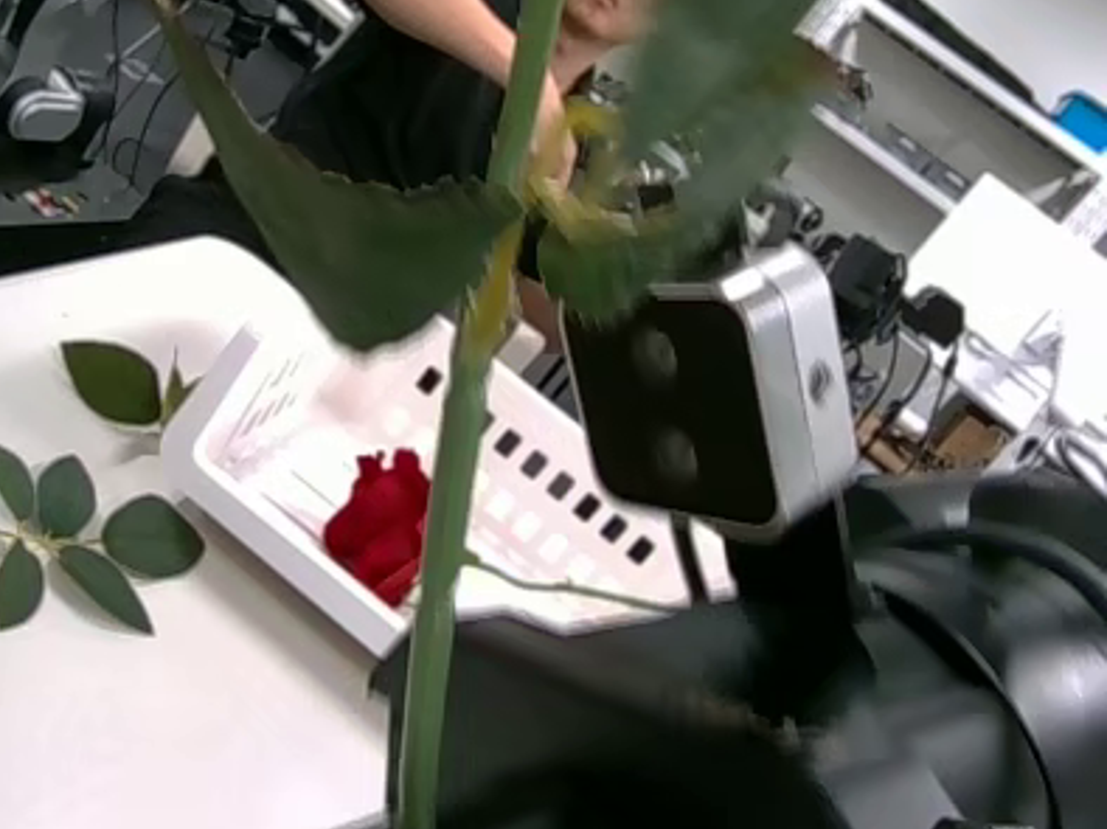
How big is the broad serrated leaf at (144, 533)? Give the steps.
True size ≈ 4.8 cm
Edge pixels: (120, 509), (182, 571)
Apparent size = √((182 - 120)² + (571 - 509)²) = 88 px
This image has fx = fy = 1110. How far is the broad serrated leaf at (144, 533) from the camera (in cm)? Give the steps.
Distance = focal length · true size / apparent size = 1110 · 4.8 / 88 = 60.5 cm
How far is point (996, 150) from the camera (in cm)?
497.9
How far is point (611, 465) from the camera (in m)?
0.215
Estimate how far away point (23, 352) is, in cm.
66.5
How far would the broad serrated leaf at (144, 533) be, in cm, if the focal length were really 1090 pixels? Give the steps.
Distance = focal length · true size / apparent size = 1090 · 4.8 / 88 = 59.5 cm
